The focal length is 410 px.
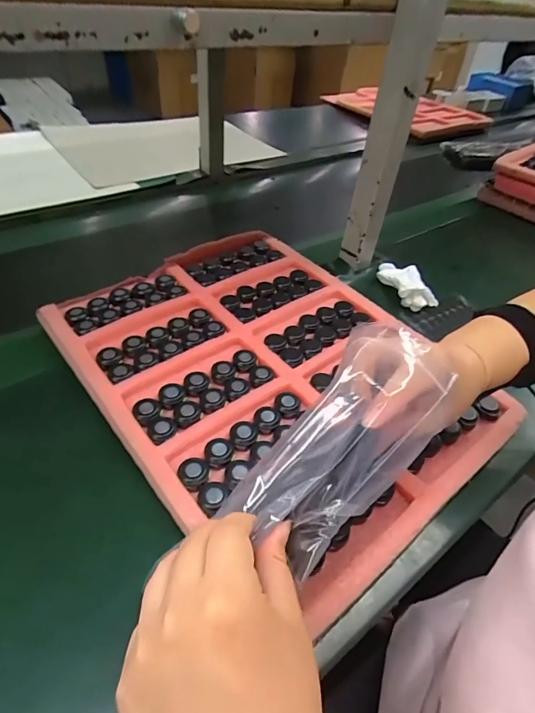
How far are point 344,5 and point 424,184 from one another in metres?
0.716

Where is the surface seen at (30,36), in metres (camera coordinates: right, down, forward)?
(-0.171, -0.231, 0.299)

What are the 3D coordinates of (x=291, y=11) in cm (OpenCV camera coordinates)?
(2.3, -33.3, 39.6)

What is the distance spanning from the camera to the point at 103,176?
1011mm

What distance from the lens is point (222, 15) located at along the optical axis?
0.351 meters

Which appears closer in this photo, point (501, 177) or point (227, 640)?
point (227, 640)

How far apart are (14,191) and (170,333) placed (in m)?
0.628

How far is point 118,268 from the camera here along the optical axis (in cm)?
76.3

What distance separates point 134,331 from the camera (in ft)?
1.686

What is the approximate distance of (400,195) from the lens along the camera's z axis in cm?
102.2

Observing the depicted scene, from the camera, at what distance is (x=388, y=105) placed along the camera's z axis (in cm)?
49.7

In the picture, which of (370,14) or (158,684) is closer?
(158,684)

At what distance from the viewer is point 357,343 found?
0.898ft

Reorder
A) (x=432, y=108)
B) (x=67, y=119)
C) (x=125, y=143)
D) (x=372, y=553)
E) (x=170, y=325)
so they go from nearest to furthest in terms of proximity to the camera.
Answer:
(x=372, y=553)
(x=170, y=325)
(x=125, y=143)
(x=432, y=108)
(x=67, y=119)

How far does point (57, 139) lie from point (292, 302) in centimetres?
77.3

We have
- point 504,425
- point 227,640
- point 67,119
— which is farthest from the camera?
point 67,119

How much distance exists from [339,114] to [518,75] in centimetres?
67.0

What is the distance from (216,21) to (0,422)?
43.8 centimetres

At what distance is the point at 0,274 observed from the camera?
0.668m

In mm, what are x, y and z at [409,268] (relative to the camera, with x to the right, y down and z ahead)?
(231, -143, 658)

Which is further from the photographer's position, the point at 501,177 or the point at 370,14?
the point at 501,177

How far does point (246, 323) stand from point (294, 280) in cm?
12.5

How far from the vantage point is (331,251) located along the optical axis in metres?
0.772
